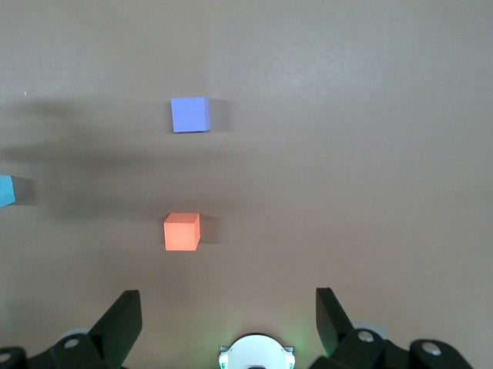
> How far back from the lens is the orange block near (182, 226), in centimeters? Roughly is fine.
59
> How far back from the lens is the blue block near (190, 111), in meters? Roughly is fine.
0.54
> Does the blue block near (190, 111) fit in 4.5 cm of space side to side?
no
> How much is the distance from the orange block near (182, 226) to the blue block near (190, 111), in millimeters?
224
